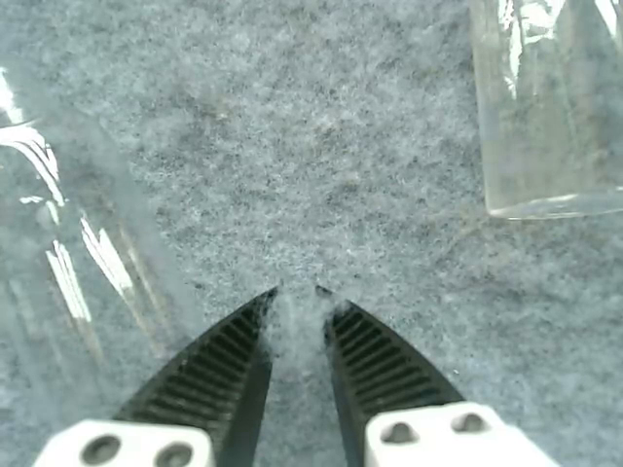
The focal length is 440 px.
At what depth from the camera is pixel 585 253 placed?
0.134 metres

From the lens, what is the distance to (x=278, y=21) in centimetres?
14.3

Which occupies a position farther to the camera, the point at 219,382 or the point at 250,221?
the point at 250,221

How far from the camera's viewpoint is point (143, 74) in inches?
5.63

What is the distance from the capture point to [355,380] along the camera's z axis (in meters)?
0.093

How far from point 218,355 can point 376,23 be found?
11.2 cm

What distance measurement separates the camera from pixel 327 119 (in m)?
0.140

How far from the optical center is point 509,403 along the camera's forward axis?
130 millimetres

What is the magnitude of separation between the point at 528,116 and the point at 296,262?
8.6cm

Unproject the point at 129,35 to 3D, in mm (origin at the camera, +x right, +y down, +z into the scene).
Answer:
(-59, -65, 144)

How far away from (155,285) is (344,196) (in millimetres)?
65

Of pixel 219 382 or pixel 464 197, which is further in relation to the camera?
pixel 464 197

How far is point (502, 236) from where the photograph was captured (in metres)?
0.135

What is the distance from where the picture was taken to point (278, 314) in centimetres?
13.3

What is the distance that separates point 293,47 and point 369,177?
0.161 feet

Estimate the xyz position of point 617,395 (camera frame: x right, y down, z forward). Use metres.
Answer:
(0.091, 0.048, 0.130)

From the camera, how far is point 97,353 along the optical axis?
136 mm

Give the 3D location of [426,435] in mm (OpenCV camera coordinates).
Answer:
(19, 34, 73)

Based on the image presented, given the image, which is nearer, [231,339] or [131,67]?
[231,339]

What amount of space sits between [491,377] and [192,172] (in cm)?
11.1
